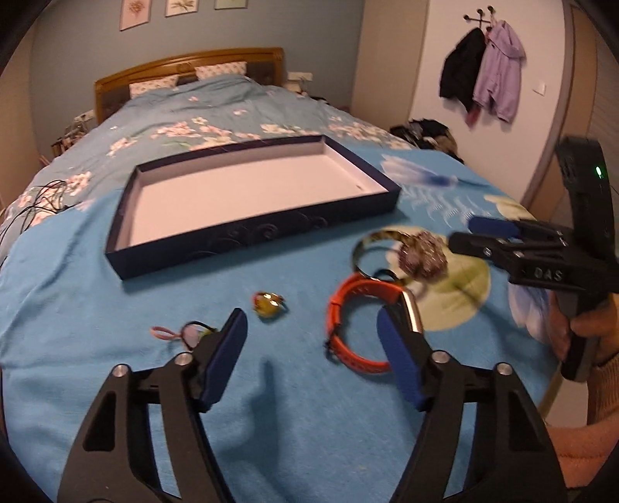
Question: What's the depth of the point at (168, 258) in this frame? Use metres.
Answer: About 0.169 metres

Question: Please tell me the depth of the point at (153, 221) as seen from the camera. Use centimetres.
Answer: About 21.5 centimetres

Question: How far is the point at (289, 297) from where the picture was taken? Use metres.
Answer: About 0.169 metres

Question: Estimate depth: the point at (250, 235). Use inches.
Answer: About 7.6 inches

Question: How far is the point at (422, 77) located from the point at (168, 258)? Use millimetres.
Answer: About 2142 millimetres

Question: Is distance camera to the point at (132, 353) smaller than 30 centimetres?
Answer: Yes

